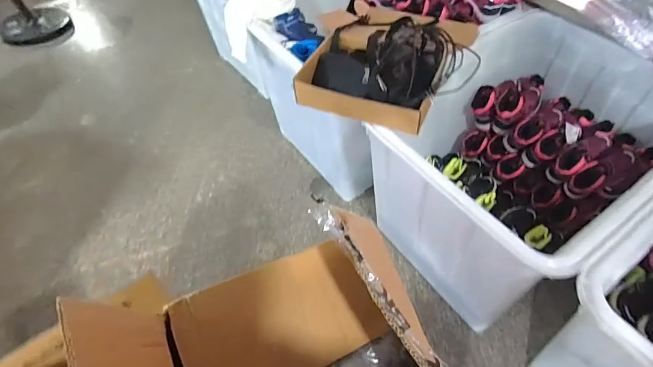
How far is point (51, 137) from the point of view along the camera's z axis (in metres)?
1.998

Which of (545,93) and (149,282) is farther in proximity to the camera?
(545,93)

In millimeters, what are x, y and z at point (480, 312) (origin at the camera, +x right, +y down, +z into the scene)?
(493, 413, 1154)

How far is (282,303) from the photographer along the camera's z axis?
0.510m

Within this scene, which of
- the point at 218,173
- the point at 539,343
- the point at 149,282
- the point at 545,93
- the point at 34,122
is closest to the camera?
the point at 149,282

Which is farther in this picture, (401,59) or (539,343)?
(539,343)

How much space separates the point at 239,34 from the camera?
1506 millimetres

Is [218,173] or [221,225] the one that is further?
[218,173]

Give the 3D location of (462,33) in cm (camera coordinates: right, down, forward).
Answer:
(43.5, -47.8, 120.2)

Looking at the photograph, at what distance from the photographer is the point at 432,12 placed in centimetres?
143.9

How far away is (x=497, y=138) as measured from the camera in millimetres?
1386

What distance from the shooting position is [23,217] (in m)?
1.698

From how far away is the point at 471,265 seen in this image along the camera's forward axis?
3.484 feet

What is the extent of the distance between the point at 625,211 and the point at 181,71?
2369 mm

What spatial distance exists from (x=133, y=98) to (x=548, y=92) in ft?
6.625

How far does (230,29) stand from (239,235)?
0.785m

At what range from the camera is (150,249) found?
157.9 cm

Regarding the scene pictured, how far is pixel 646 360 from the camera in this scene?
0.600 m

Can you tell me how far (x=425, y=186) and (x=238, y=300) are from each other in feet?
2.282

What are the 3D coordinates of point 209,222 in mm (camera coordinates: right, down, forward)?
(-474, 165, 1652)

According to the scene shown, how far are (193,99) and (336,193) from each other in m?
1.019

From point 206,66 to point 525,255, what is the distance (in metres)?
2.226

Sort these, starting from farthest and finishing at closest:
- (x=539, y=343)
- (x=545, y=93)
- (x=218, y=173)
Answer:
(x=218, y=173), (x=545, y=93), (x=539, y=343)
